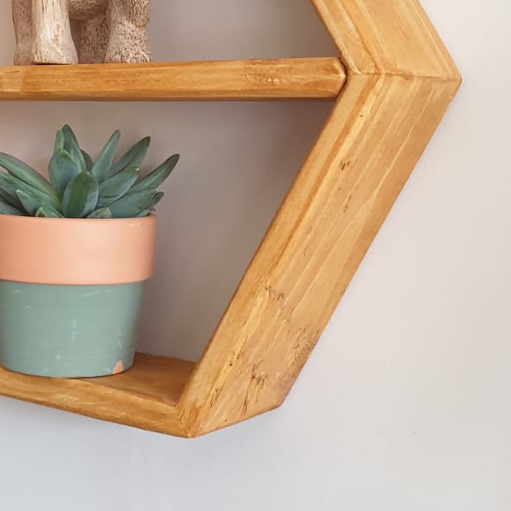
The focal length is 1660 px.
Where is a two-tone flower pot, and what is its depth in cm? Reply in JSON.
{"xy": [67, 291], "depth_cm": 96.3}
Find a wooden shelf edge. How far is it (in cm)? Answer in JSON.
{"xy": [108, 80], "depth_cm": 93.6}
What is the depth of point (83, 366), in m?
0.969
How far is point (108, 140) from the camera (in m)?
1.065
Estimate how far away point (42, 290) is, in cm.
96.6
